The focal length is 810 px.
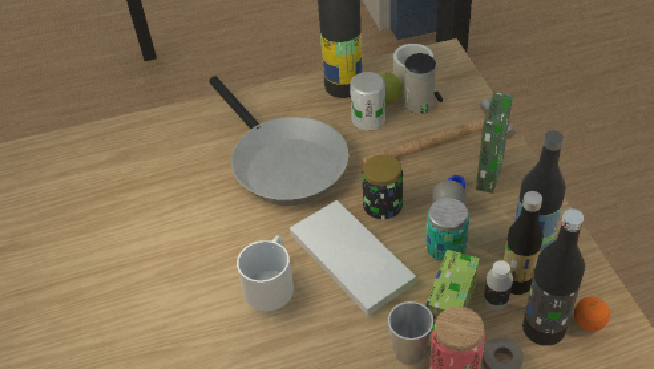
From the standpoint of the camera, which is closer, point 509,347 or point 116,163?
point 509,347

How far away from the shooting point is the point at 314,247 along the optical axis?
1.52 m

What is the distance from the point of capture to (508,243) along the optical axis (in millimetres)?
1375

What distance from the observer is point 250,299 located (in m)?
1.45

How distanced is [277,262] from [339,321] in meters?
0.16

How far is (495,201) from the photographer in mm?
1605

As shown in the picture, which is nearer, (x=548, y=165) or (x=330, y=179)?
(x=548, y=165)

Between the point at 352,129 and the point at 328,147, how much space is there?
0.274 feet

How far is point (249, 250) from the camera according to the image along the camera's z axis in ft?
4.78

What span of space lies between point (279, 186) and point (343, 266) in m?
0.26

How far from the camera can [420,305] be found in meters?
1.33

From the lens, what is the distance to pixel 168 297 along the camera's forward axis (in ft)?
4.89

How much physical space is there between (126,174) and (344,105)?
19.47 inches

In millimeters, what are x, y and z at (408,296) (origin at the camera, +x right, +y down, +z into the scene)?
(149, 205, 1459)

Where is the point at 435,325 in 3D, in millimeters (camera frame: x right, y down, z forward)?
(170, 222, 1252)

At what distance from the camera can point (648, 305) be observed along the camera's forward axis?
2.36 m
